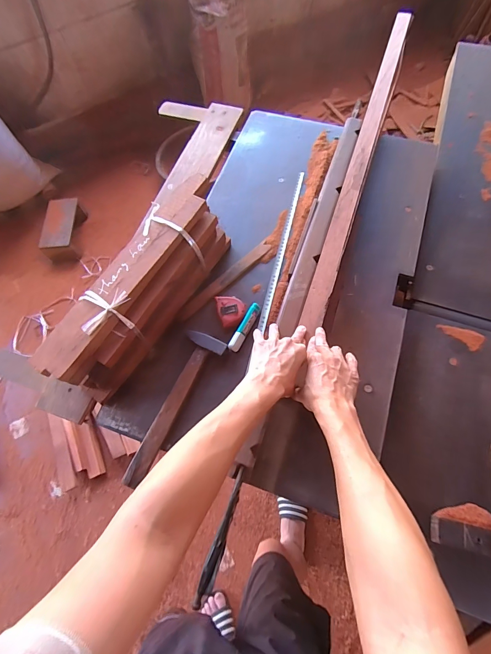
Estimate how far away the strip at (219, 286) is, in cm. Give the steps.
Edge pixels: (179, 319), (269, 244)
True span parallel to the image plane ≈ 25.1 cm
Span in the image = √((269 - 179)² + (319 - 244)²) = 117 px
Focal length ≈ 330 px
Distance = focal length · true span / span in the image = 330 · 25.1 / 117 = 70.8 cm
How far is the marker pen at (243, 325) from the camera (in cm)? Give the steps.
Edge pixels: (257, 303), (231, 351)
True span parallel to the image plane ≈ 10.8 cm
Span in the image = √((257 - 231)² + (351 - 303)²) = 55 px
Distance = focal length · true span / span in the image = 330 · 10.8 / 55 = 64.8 cm
